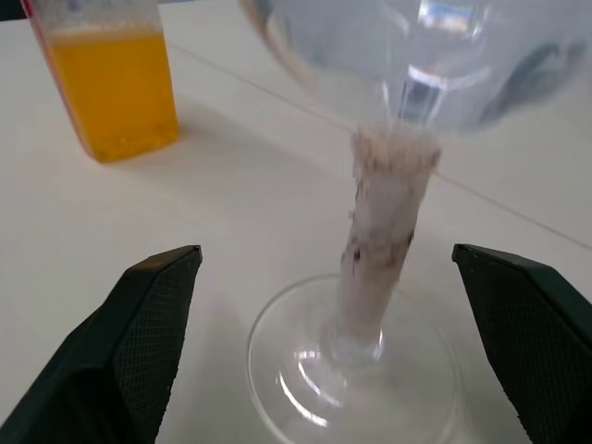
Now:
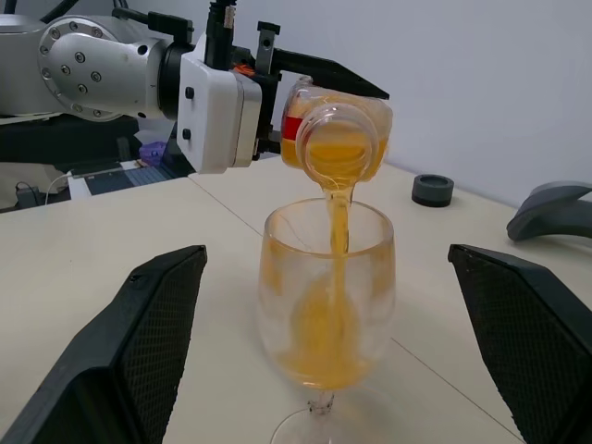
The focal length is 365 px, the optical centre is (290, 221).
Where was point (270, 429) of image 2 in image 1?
[238, 359]
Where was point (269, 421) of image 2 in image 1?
[235, 342]
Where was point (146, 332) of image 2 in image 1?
on the gripper
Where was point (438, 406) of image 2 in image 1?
hidden
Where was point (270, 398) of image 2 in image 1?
[234, 298]
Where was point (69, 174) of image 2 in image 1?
out of view
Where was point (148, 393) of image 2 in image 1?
on the gripper
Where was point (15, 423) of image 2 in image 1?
on the gripper
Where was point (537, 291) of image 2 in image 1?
on the gripper
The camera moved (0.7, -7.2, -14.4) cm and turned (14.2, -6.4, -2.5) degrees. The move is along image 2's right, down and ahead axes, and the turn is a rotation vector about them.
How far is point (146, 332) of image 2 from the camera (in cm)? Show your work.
Match in image 1: it moves with the camera, so can't triangulate
Estimated depth ≈ 6.5 cm
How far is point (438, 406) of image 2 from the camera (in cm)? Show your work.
Match in image 1: hidden, so can't triangulate
Estimated depth ≈ 27.3 cm
